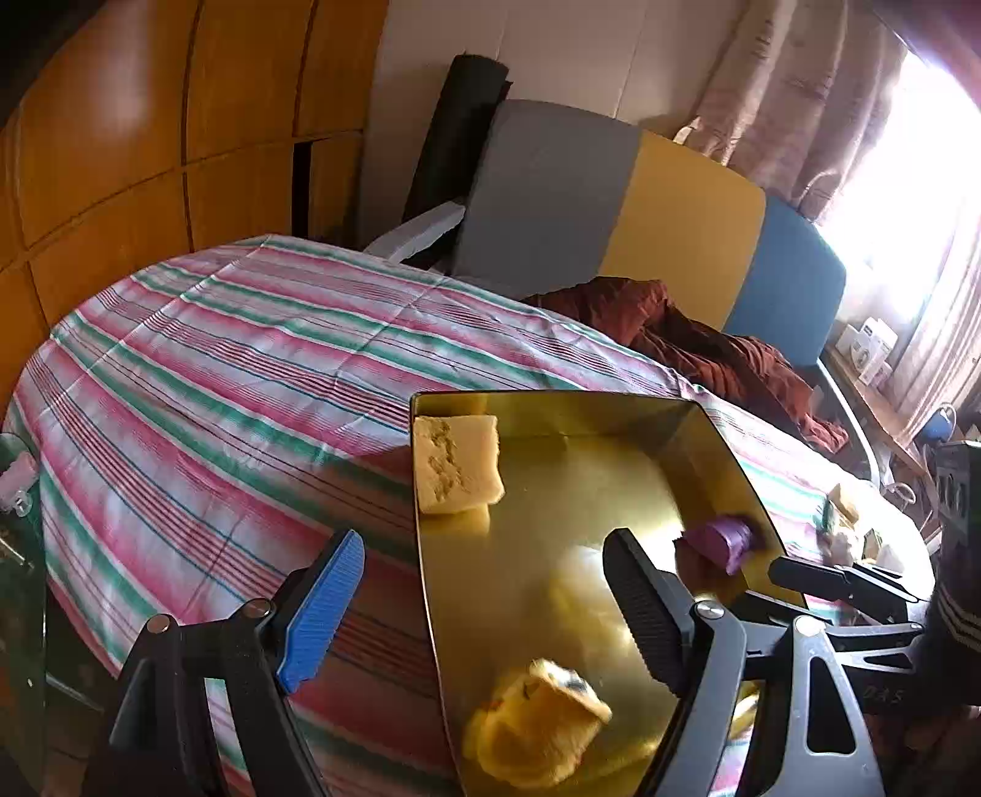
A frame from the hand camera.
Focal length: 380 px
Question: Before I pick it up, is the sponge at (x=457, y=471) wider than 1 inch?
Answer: yes

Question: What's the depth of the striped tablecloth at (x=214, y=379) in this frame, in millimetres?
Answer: I'd say 300 millimetres.

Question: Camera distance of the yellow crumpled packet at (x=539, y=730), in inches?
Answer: Roughly 4.7 inches.

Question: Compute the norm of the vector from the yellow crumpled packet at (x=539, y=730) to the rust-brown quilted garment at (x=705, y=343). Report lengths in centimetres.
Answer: The distance is about 61.4 centimetres.

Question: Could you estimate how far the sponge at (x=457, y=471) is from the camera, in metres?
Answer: Close to 0.248 metres.

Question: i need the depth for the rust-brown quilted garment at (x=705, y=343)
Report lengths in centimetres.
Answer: It's roughly 54.5 centimetres from the lens.

